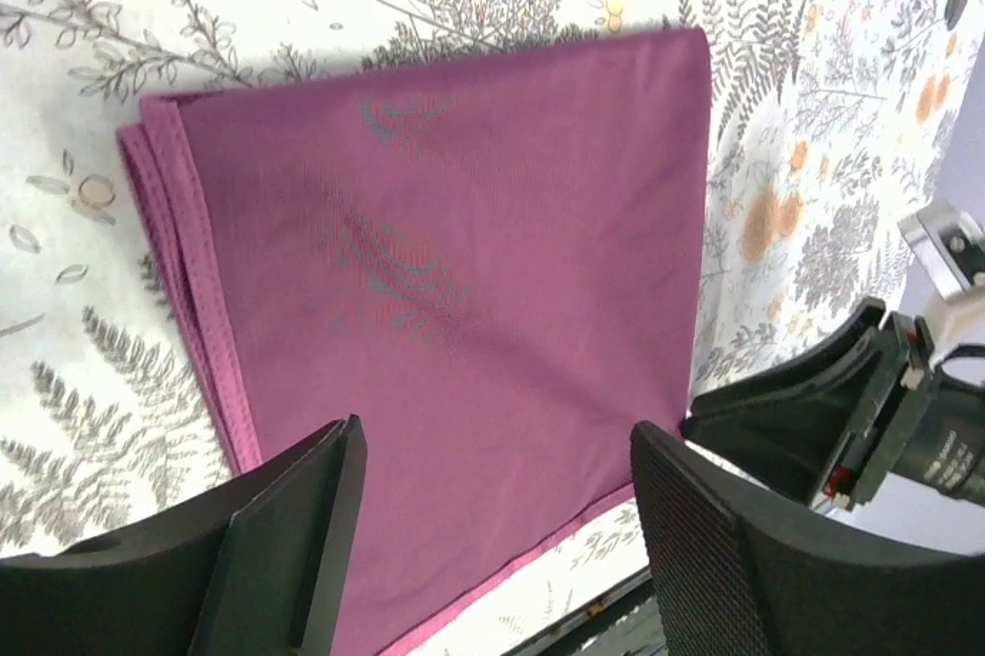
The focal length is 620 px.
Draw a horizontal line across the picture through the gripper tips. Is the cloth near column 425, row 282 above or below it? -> above
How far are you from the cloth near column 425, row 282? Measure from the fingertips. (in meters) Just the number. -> 0.086
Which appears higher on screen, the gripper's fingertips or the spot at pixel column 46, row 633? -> the gripper's fingertips
